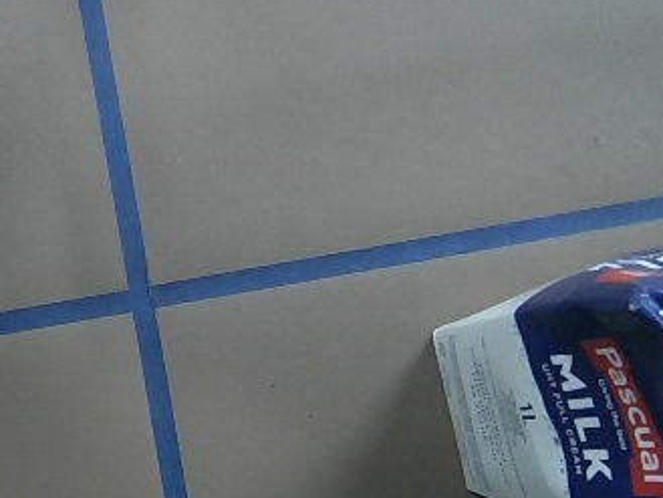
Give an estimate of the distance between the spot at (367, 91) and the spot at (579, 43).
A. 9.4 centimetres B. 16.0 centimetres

A

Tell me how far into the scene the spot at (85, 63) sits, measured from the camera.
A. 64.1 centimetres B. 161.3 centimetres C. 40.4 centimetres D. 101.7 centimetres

C

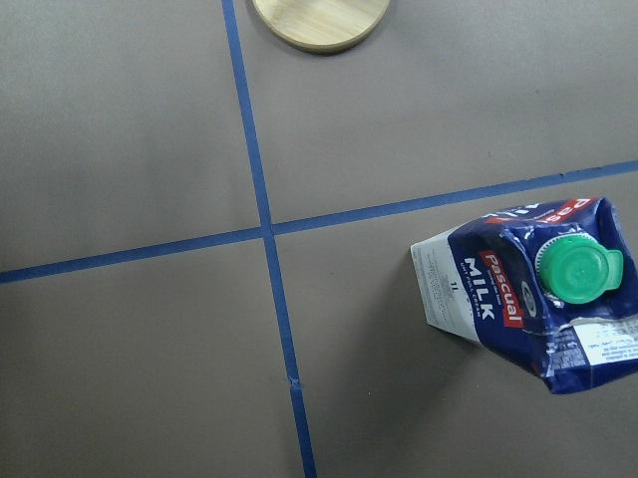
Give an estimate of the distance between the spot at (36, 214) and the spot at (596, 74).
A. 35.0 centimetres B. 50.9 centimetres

B

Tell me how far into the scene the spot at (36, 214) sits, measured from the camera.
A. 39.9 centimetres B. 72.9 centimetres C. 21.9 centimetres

A

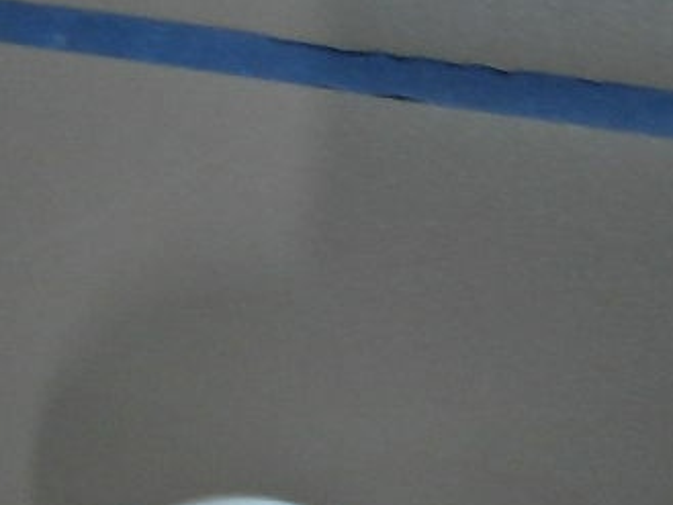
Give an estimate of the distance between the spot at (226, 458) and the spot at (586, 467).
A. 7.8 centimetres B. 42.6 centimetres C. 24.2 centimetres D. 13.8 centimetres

A

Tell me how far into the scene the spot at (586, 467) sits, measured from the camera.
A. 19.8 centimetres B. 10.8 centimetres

A

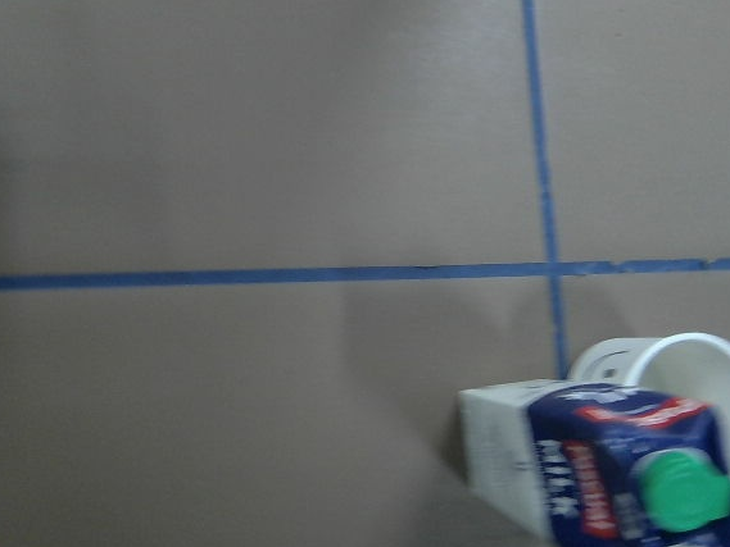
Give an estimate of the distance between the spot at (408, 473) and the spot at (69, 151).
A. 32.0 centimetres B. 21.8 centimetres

A

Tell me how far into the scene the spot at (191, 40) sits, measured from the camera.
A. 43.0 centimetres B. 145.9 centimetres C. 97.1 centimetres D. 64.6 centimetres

A

